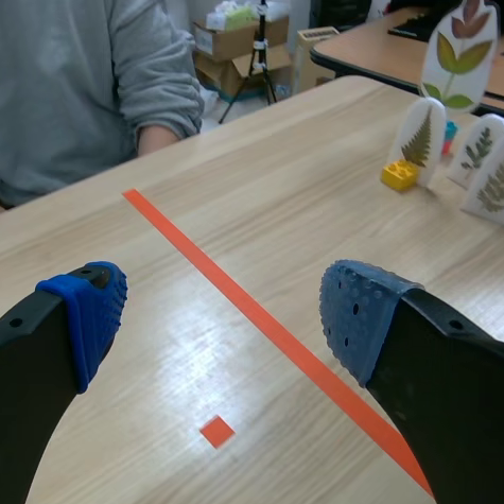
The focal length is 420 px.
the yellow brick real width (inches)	1.8
